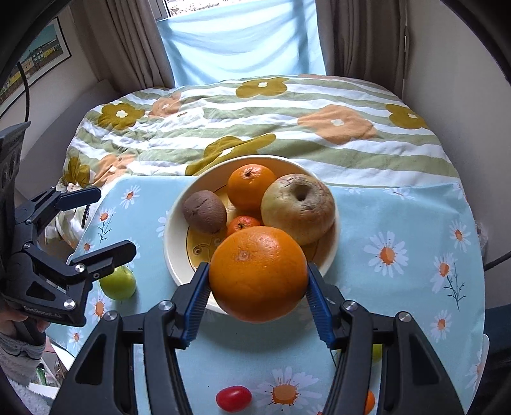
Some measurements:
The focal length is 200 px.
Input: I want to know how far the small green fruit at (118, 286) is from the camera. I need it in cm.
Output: 18.4 centimeters.
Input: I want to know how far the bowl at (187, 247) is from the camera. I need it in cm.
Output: 23.0 centimeters.
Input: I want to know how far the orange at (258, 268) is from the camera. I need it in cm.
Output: 8.9 centimeters.
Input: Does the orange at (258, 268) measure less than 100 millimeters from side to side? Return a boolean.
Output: True
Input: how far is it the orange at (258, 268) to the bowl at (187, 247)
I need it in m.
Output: 0.165 meters.
